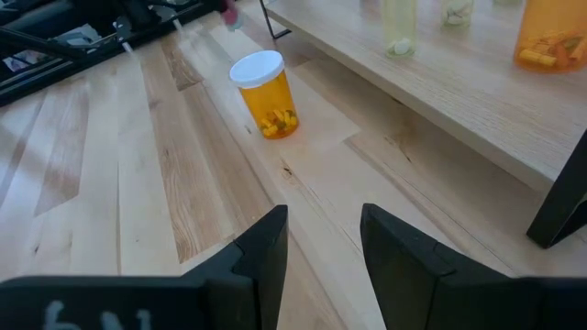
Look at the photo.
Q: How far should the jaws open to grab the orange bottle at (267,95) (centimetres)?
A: 4.1
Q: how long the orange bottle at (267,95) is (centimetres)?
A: 7.7
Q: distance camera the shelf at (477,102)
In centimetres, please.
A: 18.1
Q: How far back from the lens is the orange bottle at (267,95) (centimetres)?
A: 24.6
